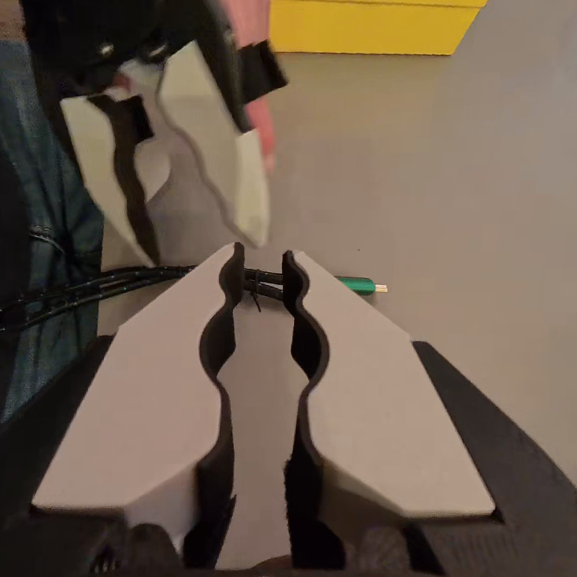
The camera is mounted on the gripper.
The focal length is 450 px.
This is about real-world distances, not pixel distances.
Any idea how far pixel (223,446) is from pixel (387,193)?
31.3 cm.
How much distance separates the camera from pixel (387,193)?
35.6 cm.
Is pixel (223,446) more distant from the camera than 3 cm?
Yes.
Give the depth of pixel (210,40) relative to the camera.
18.1 cm.
